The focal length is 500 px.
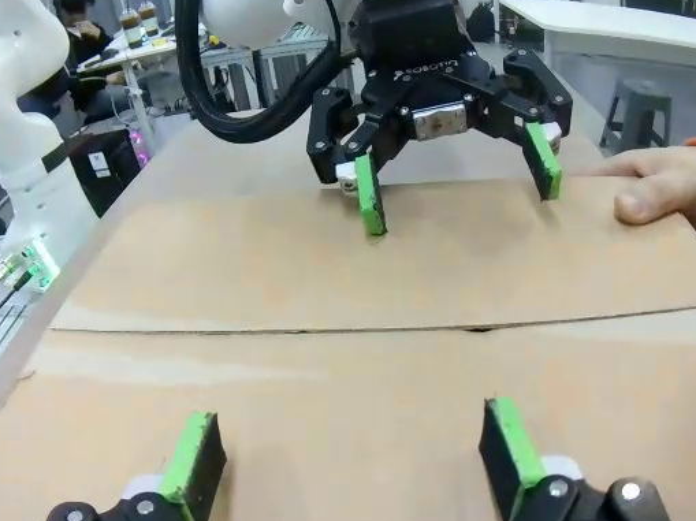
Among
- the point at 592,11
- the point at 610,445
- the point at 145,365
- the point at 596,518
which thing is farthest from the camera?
the point at 592,11

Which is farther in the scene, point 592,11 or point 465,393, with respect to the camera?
point 592,11

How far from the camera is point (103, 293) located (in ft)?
0.748

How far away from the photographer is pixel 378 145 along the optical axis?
0.270 metres

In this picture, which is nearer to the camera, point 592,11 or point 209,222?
point 209,222

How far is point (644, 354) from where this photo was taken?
160 millimetres

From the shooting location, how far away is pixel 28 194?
1.937 feet

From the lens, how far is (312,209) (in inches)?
10.63

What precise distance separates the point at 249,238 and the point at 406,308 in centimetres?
9.5

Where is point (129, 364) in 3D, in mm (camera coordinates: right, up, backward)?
(-90, -42, -188)

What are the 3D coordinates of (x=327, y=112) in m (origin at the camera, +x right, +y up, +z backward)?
(-0.011, 0.083, -0.271)

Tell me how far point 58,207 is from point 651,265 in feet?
2.301

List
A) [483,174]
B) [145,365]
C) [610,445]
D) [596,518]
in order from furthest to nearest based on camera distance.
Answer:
[483,174] → [145,365] → [610,445] → [596,518]

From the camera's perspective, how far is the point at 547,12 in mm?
1311

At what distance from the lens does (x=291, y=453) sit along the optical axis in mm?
146

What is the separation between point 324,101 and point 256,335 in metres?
0.149

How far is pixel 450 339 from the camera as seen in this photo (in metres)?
0.179

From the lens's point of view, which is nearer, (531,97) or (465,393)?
(465,393)

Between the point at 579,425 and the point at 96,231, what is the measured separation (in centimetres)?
52.6

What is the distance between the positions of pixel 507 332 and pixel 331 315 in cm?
6.9

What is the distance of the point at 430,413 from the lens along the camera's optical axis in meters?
0.153

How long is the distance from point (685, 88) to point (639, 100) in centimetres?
171.9

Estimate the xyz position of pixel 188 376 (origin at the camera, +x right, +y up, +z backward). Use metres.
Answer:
(-0.061, -0.044, -0.179)
